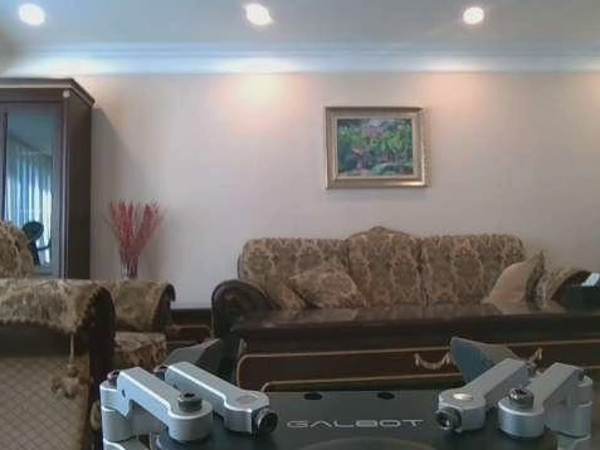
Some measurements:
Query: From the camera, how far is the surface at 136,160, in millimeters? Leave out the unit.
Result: 3600
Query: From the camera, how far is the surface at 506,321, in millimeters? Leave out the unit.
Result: 1589
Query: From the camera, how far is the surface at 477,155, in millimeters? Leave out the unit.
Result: 3711
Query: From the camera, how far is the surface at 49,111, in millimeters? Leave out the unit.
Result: 3232
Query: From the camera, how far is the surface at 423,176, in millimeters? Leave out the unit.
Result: 3667
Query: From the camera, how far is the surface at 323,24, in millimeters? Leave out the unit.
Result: 3460
